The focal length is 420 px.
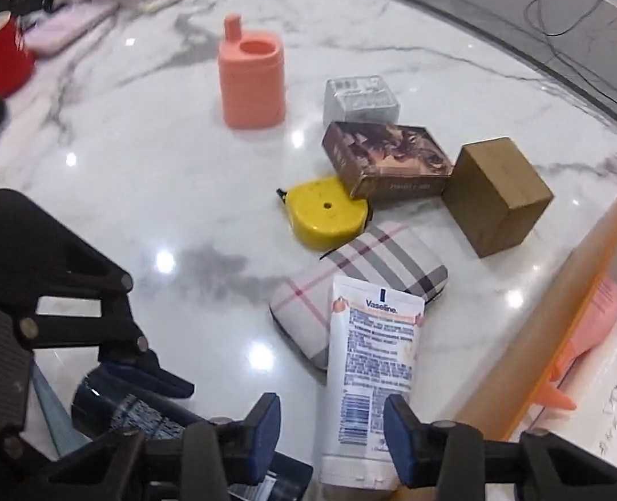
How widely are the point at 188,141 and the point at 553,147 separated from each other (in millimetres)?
347

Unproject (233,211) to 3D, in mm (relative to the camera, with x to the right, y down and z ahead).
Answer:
(-56, -30, 317)

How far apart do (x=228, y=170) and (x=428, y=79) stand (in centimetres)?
23.7

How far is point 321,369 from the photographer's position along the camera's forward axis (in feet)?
0.81

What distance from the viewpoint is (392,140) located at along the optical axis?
0.998ft

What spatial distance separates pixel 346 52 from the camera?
0.44 m

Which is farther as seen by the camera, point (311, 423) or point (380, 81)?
point (380, 81)

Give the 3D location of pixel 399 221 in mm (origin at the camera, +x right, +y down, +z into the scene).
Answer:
(66, -22, 306)

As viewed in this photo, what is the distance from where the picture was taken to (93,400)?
0.610ft

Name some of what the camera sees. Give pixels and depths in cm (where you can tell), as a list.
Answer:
- salmon bottle (251, 78): 32.1 cm
- grey box (359, 101): 31.3 cm
- patterned brown box (386, 157): 28.7 cm
- plaid case (369, 267): 26.0 cm
- white lotion tube (369, 364)
- cardboard cube (500, 198): 24.9 cm

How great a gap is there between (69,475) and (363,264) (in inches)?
8.43

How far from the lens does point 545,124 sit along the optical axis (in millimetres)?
389

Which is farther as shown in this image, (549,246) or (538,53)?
(538,53)

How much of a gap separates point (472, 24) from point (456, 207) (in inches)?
56.21

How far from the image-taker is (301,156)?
1.145ft

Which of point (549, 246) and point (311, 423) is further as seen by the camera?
point (549, 246)

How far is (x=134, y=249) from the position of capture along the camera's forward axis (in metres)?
0.30

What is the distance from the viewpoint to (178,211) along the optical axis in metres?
0.32
